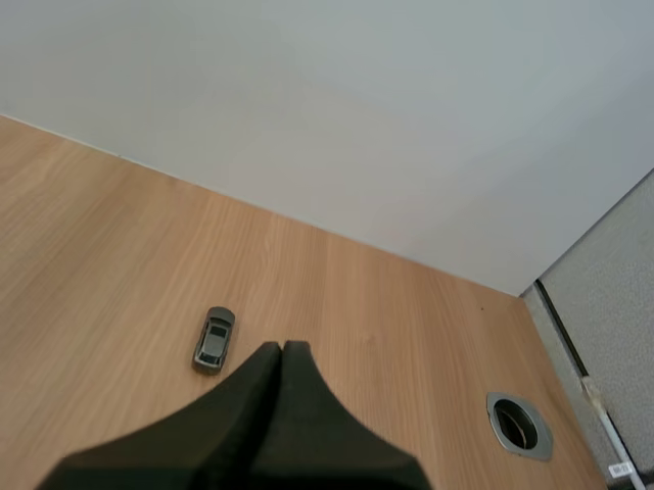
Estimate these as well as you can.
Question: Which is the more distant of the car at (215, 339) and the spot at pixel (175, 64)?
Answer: The spot at pixel (175, 64).

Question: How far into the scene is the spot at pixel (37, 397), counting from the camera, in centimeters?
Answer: 27.6 cm.

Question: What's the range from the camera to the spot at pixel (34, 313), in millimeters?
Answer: 315 mm.

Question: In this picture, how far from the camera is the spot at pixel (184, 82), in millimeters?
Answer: 425 mm.

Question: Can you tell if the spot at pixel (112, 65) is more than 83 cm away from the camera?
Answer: Nope.

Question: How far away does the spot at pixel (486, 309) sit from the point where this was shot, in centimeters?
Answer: 56.3 cm.

